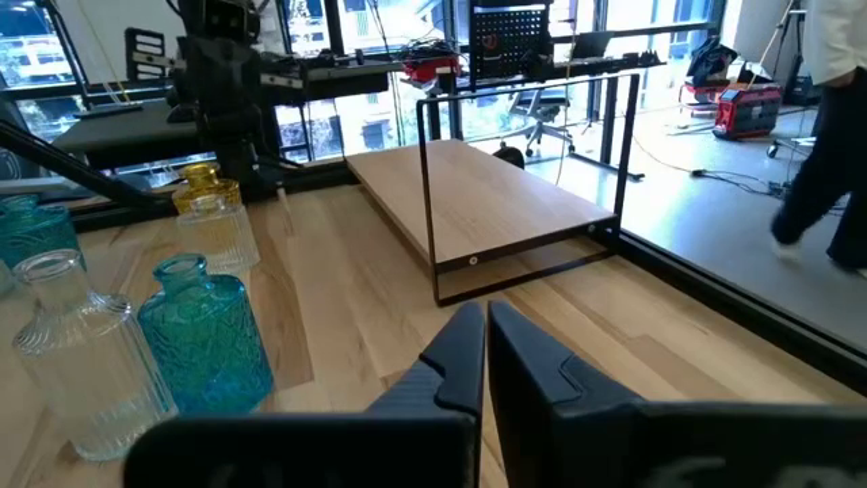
Input: Which lateral direction increases the gripper's distance from the teal vase seen at <197, 319>?
Output: Right.
Input: i need to know: does the teal vase seen at <197, 319> go farther from the camera or closer to the camera when it's moved to the black frame rail seen at <603, 228>?
Output: Farther.
Input: Which way — left or right — should the gripper slide to avoid the black frame rail seen at <603, 228>?
Output: Left.
Input: To get the teal vase seen at <197, 319> to the black frame rail seen at <603, 228>, which way does it have to go in the frame: down or up?
Output: Up.
